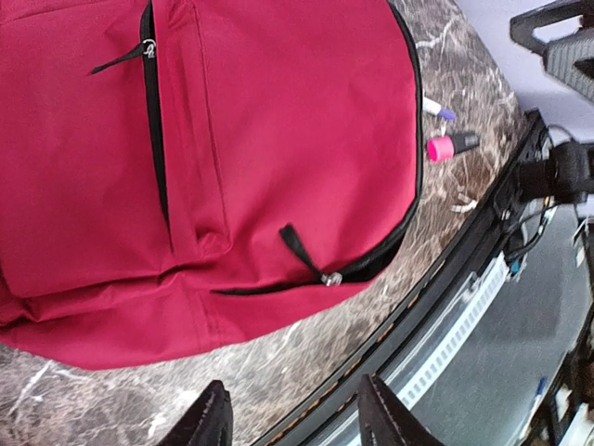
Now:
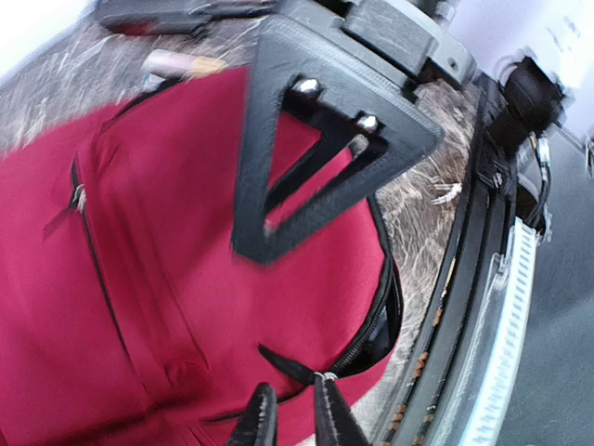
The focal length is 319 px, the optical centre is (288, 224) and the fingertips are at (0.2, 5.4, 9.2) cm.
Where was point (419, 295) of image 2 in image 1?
[409, 278]
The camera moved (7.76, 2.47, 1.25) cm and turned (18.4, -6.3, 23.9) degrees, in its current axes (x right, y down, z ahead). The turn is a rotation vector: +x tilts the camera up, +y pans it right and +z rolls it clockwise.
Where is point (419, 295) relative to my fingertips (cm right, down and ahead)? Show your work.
Match in image 1: (409, 278)
Lens distortion: small
Corrected for the turn = (409, 278) rotated by (-18.4, 6.3, -23.9) degrees = (500, 324)
Disparity in x = 500 - 419 = 81 px
Pixels from centre = 500 - 288 = 212 px
Depth = (focal length * move right - pixels from centre * move ahead) / disparity = (319 * 7.76 - 212 * 1.25) / 81 = (2475.44 - 265) / 81 = 2210.44 / 81 = 27.3 cm
Right of the camera: about 12.2 cm
Down from the camera: about 6.5 cm
Offset = (right, down, depth) - fingertips = (12.2, 6.5, 27.3) - (0.2, 5.4, 9.2) = (12.0, 1.1, 18.1) cm
If I closed now, would that point be between the fingertips? no
